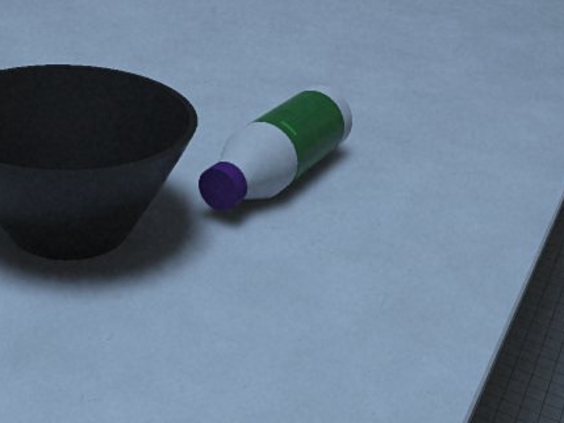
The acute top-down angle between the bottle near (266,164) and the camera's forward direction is 25°.
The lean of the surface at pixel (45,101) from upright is 26°.
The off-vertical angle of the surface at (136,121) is 26°.
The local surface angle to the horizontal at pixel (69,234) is 63°.
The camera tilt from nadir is 60°.
